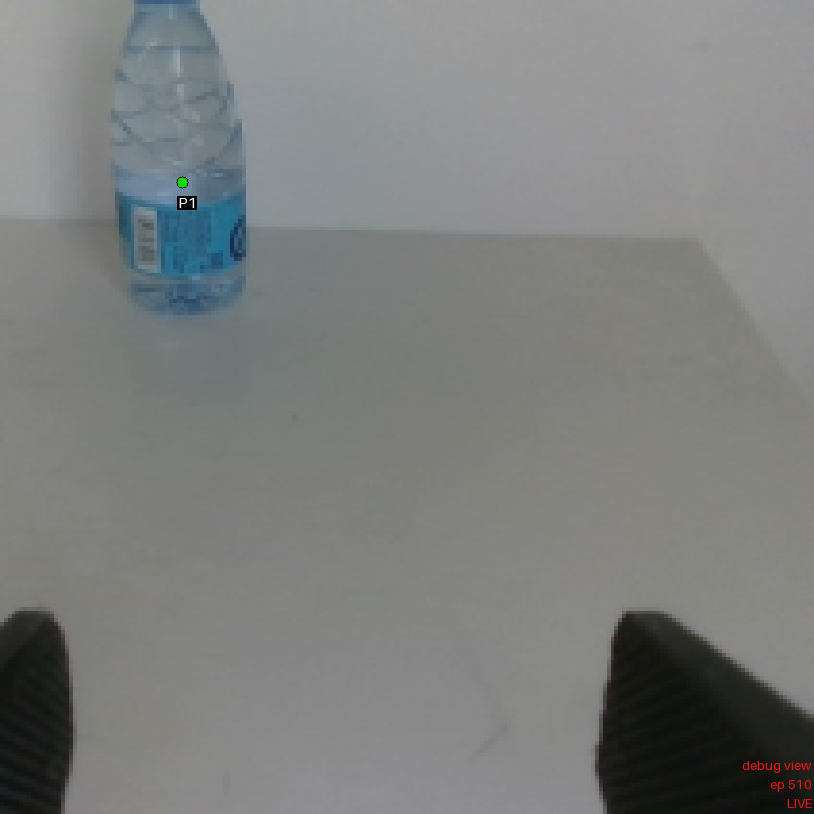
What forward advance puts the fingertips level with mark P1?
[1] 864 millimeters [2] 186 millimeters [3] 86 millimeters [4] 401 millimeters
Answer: [4] 401 millimeters
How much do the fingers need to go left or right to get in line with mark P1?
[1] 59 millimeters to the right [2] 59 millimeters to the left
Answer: [2] 59 millimeters to the left
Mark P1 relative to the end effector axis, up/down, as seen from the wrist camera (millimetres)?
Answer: 6 millimeters up.
